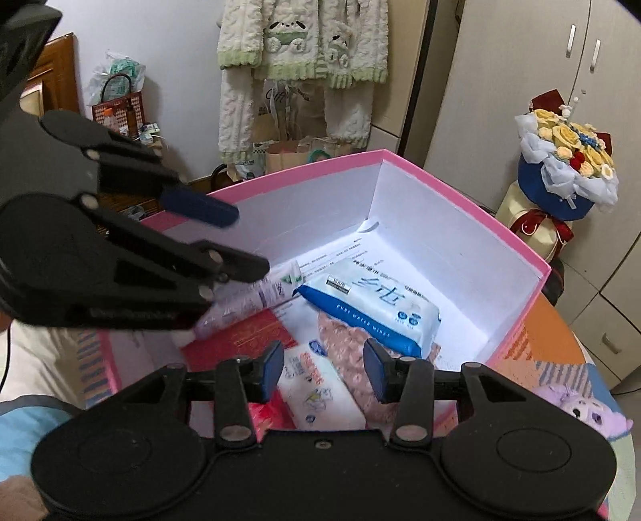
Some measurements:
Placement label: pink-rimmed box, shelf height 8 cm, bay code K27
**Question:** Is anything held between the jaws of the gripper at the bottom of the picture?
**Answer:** No, its jaws are open and empty

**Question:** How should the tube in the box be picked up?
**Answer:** Gently, without squeezing it hard

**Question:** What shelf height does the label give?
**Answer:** 8 cm

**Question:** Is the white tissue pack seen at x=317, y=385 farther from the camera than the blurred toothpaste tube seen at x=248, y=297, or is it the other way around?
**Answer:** The blurred toothpaste tube is the more distant one.

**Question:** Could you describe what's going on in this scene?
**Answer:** A black gripper is poised in front of an open box with a pink rim, which holds a tube and some soft packs. Behind it are pale cabinets, a bouquet of flowers and a fluffy pale outfit with green trim hanging up. A second dark robotic arm or gripper reaches in from the left.

